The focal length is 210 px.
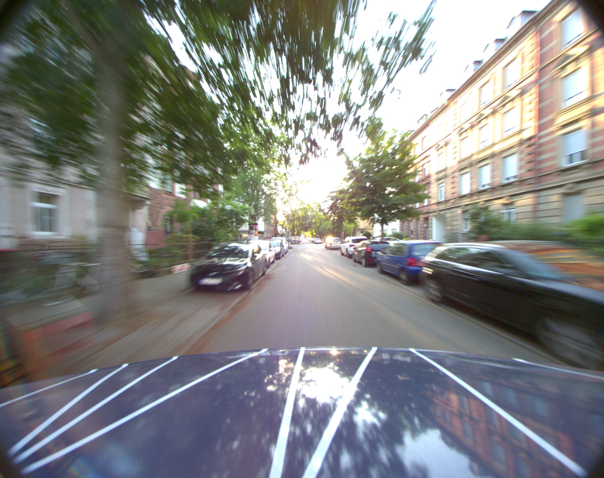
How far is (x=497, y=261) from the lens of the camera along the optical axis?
3.65 meters

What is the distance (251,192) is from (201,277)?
25.0 m

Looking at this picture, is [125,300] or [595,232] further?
[595,232]

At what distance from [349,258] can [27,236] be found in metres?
16.8

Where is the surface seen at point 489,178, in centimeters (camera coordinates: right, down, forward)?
(1554, -526, 1771)

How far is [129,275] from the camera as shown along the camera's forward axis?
13.1 feet

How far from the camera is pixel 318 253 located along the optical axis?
73.0 ft

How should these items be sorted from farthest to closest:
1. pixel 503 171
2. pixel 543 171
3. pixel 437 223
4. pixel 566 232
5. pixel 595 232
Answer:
pixel 437 223
pixel 503 171
pixel 543 171
pixel 566 232
pixel 595 232

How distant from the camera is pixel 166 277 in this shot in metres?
8.54

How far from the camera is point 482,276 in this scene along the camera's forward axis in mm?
4057

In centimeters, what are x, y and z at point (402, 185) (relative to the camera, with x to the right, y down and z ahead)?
(603, -336, 1289)

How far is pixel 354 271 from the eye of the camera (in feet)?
36.2

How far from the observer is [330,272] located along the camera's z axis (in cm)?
1065

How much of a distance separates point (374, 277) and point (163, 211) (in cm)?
1731

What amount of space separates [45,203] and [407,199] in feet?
60.8

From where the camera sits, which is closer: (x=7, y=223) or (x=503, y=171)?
(x=7, y=223)

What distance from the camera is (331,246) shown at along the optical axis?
27493mm

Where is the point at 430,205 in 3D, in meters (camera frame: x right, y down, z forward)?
(15.58, -4.33, 26.04)

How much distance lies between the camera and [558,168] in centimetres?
1282

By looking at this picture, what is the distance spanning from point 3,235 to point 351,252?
16.9 meters

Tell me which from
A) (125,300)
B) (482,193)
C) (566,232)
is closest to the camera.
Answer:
(125,300)

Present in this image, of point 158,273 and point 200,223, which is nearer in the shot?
point 158,273

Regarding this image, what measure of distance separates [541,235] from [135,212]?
22.0m
